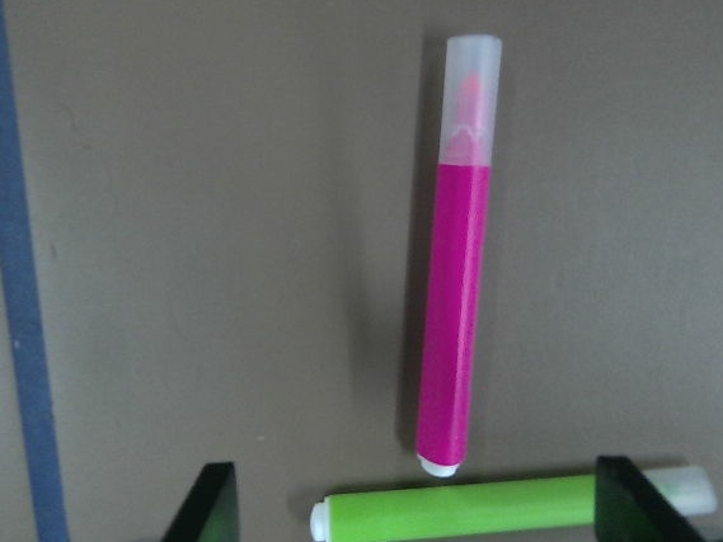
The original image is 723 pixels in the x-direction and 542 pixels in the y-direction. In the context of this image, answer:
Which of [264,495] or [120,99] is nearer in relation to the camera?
[120,99]

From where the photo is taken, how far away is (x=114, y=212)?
0.576ft

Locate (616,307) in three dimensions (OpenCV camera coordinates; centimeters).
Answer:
(8.3, 1.2, 19.1)

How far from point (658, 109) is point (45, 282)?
193 mm

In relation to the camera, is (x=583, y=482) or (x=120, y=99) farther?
(x=583, y=482)

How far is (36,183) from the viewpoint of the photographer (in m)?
0.173

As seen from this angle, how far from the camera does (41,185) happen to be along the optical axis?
0.567ft

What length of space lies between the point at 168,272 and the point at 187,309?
0.013 m

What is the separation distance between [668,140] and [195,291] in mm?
153

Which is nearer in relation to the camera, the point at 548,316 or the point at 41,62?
the point at 41,62

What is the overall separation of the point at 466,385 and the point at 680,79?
11.3 centimetres

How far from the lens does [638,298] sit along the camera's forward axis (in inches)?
7.50

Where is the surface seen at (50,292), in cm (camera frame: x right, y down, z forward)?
(-9.4, 0.7, 18.0)

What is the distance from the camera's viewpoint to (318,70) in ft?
0.558

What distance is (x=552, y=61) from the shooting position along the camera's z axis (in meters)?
0.173

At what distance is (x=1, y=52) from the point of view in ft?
0.540

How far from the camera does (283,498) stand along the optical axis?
19.9cm

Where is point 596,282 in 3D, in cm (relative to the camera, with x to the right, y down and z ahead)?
(7.5, 0.4, 18.8)

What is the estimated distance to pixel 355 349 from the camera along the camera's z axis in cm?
18.9

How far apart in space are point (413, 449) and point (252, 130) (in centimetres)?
11.5

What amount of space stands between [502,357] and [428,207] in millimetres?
55
